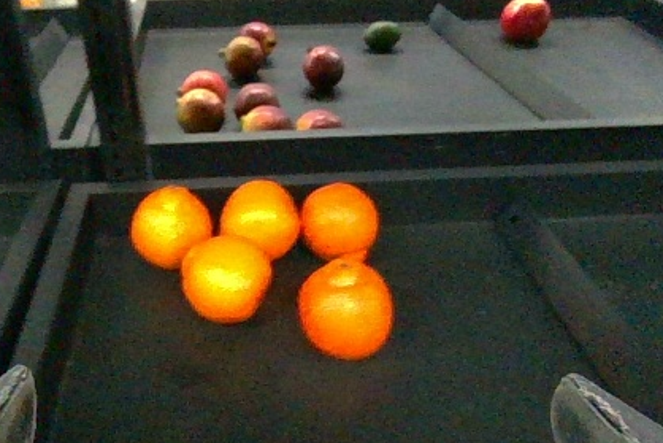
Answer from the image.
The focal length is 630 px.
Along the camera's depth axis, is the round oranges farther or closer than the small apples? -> Closer
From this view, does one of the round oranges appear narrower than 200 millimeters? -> Yes
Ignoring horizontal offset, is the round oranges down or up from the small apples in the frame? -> Down
